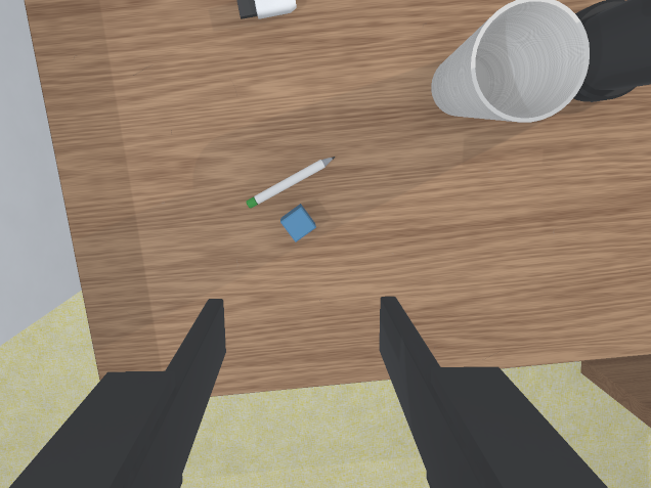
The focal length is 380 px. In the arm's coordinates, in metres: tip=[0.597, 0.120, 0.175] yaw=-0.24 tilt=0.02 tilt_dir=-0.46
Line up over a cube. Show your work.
Cube: at (298, 222)
Where the gripper would land: (296, 217)
Error right in the picture: about 0.001 m
Error up in the picture: about -0.005 m
Picture right, in the arm's axes = (cos(yaw), sin(yaw)) = (cos(-0.24), sin(-0.24)) = (0.971, -0.238)
Picture up, in the arm's axes = (-sin(yaw), cos(yaw)) = (0.238, 0.971)
Move = error right * picture right + error up * picture up = 0.001 * (0.971, -0.238) + (-0.005) * (0.238, 0.971) = (0.000, -0.005) m
Target = tip + move = (0.597, 0.120) + (0.000, -0.005) = (0.597, 0.115) m
Distance to move = sqrt(0.000^2 + (-0.005)^2) = 0.005 m
Lined up before the move (within 0.02 m)? 0.005 < 0.02, so yes
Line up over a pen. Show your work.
Pen: at (288, 182)
Where the gripper would land: (296, 217)
Error right in the picture: about -0.008 m
Error up in the picture: about 0.033 m
Picture right, in the arm's axes = (cos(yaw), sin(yaw)) = (cos(-0.24), sin(-0.24)) = (0.971, -0.238)
Picture up, in the arm's axes = (-sin(yaw), cos(yaw)) = (0.238, 0.971)
Move = error right * picture right + error up * picture up = -0.008 * (0.971, -0.238) + 0.033 * (0.238, 0.971) = (0.000, 0.034) m
Target = tip + move = (0.597, 0.120) + (0.000, 0.034) = (0.597, 0.154) m
Distance to move = sqrt(0.000^2 + 0.034^2) = 0.034 m
Lined up before the move (within 0.02 m)? 0.034 >= 0.02, so no
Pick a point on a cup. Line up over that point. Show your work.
Cup: at (516, 64)
Where the gripper would land: (296, 217)
Error right in the picture: about 0.193 m
Error up in the picture: about 0.136 m
Picture right, in the arm's axes = (cos(yaw), sin(yaw)) = (cos(-0.24), sin(-0.24)) = (0.971, -0.238)
Picture up, in the arm's axes = (-sin(yaw), cos(yaw)) = (0.238, 0.971)
Move = error right * picture right + error up * picture up = 0.193 * (0.971, -0.238) + 0.136 * (0.238, 0.971) = (0.220, 0.086) m
Target = tip + move = (0.597, 0.120) + (0.220, 0.086) = (0.817, 0.206) m
Distance to move = sqrt(0.220^2 + 0.086^2) = 0.236 m
Lined up before the move (within 0.02 m)? 0.236 >= 0.02, so no
